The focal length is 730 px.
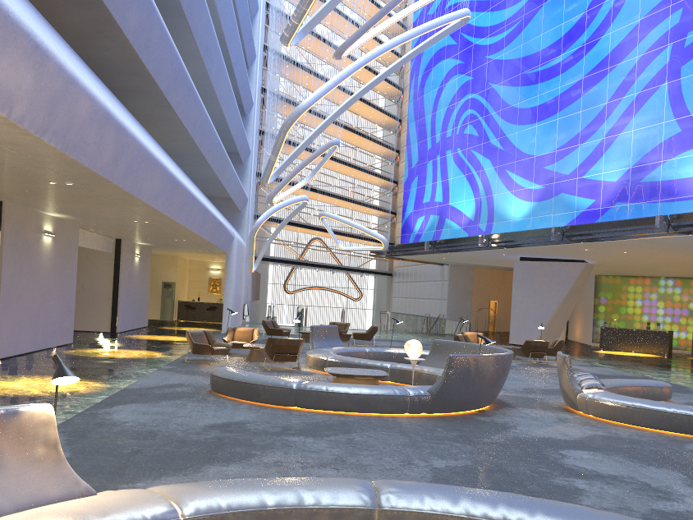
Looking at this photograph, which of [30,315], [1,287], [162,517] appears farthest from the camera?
[30,315]

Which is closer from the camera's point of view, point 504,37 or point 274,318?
point 504,37

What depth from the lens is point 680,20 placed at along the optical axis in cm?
2402

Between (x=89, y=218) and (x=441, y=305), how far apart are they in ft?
105

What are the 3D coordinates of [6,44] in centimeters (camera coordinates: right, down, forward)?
(-321, -202, 690)

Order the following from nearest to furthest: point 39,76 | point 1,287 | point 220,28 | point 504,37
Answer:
point 39,76 < point 1,287 < point 220,28 < point 504,37

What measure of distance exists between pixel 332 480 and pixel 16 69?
17.0 feet

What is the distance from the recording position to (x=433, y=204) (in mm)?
38901

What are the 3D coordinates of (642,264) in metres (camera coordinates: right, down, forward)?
(13.24, 0.24, 32.87)

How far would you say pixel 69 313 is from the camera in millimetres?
20397

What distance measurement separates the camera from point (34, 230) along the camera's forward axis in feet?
57.2

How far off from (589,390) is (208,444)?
281 inches

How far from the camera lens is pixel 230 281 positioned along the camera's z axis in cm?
3198

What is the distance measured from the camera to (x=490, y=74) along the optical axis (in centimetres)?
3456

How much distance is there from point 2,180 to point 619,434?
10.8 metres

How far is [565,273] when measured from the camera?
33.3 metres

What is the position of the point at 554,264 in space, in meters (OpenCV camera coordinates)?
(9.54, 0.24, 33.61)

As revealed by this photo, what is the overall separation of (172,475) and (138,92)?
14.1m

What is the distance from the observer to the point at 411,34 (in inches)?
1023

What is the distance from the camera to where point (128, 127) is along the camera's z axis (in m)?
11.6

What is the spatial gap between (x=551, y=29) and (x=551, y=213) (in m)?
7.59

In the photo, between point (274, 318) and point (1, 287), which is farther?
point (274, 318)

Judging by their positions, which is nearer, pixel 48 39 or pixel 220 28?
pixel 48 39
